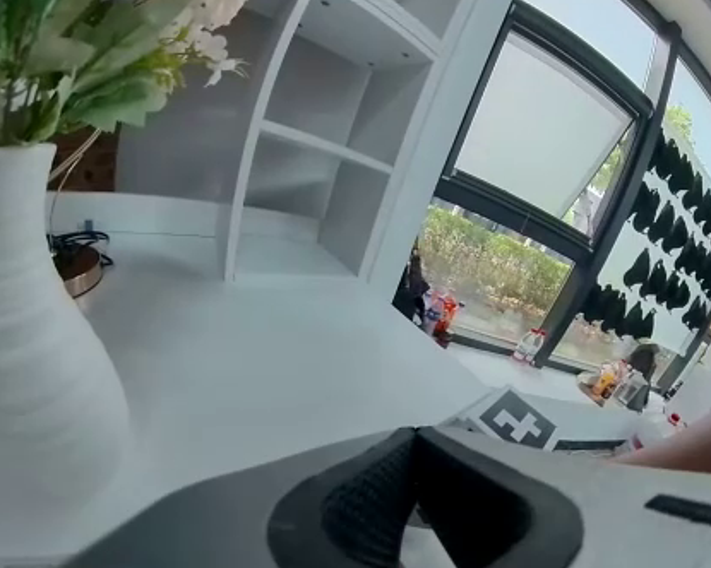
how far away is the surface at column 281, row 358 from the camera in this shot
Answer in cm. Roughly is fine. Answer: 31 centimeters
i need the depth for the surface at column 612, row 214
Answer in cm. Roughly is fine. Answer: 86 centimeters
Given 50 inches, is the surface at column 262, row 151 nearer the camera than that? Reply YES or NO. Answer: YES
